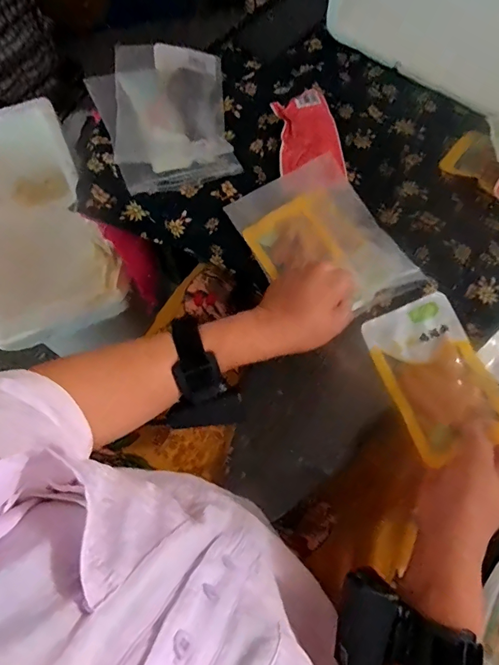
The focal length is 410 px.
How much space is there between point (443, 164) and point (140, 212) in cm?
37.4

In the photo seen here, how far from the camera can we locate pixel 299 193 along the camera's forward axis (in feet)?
1.500

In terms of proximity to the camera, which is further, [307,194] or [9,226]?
[9,226]

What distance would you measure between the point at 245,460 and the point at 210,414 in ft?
1.643

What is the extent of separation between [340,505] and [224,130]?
0.461 m

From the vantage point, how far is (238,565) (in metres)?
0.304

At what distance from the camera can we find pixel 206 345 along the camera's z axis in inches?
13.16

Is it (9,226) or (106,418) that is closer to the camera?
(106,418)

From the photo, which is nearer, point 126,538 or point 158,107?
point 126,538

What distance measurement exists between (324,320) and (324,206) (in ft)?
0.508

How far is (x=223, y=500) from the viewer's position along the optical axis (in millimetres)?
371

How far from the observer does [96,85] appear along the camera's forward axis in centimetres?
51.7

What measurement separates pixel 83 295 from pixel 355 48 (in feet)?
1.733

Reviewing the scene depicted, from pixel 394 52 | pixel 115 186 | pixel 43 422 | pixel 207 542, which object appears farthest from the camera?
pixel 394 52

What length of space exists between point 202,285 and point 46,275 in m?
0.369

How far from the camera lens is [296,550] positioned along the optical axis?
1.360 feet

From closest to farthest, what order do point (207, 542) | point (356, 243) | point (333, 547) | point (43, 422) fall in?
point (43, 422), point (207, 542), point (333, 547), point (356, 243)

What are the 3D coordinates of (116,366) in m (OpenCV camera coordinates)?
(-0.107, 0.028, 0.329)

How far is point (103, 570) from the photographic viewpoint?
199 mm

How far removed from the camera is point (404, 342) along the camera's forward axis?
388 mm

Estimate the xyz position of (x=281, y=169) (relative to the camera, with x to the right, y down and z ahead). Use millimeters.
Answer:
(39, -197, 498)

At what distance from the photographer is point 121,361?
0.332 metres

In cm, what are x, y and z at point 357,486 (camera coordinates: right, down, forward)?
(11.0, 15.7, 41.8)
